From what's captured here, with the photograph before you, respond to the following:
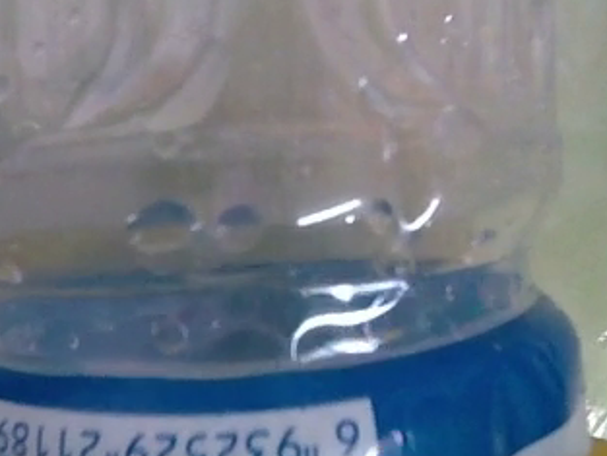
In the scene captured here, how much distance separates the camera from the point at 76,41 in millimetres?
104

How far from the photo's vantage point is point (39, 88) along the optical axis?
10.3 centimetres

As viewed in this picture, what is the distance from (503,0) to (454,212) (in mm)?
34

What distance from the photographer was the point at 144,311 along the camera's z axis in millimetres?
63

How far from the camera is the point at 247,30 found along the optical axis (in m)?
0.109

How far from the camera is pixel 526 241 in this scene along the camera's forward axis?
11.9 centimetres

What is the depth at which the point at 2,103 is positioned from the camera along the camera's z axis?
0.102 metres

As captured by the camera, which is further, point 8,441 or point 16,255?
point 16,255

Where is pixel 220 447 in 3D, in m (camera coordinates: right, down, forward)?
(-0.006, 0.015, 0.054)

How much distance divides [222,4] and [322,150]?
1.01 inches

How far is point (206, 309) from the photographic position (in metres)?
0.062

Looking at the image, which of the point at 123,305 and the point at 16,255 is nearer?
the point at 123,305

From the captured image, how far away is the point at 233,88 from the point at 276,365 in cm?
5.9

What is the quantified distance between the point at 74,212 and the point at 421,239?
1.98 inches

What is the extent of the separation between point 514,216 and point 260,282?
0.217ft

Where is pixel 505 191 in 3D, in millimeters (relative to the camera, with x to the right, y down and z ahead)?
(31, -6, 118)

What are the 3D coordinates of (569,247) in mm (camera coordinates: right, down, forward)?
(41, 3, 121)

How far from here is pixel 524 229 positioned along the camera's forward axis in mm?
119

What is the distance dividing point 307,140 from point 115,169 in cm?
2.8

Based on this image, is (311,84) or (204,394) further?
(311,84)

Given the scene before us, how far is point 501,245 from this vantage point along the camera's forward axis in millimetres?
118
